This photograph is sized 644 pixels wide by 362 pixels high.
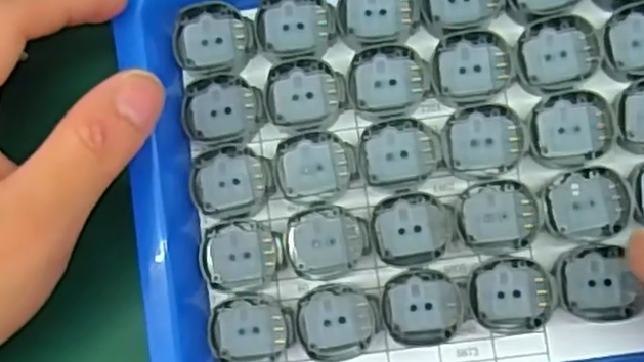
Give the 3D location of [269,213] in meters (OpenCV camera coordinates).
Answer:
(-0.019, 0.011, 0.263)

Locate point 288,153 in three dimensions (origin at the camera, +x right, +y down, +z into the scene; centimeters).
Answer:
(-1.2, -0.9, 25.7)

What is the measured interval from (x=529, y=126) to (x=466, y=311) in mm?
66

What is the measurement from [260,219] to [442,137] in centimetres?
7.0

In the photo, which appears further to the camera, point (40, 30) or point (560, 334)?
point (560, 334)

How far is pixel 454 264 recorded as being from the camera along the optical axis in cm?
25.6

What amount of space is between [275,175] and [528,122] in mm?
89

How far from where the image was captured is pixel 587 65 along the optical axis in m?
0.25

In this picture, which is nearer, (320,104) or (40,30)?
(40,30)

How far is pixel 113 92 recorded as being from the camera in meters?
0.21

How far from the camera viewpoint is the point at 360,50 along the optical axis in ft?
0.85

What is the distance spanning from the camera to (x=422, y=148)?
0.25m

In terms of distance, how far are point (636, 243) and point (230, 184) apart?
132 millimetres

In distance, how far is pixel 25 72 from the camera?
0.892 feet

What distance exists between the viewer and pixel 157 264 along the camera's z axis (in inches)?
9.58

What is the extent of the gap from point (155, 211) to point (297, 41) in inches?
3.05

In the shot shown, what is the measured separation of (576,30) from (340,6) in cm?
8.2

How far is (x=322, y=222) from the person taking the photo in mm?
254

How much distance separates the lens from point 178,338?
24.4 centimetres

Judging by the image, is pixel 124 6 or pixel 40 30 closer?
pixel 40 30

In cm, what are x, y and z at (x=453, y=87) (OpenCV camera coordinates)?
(4.5, -3.2, 25.5)
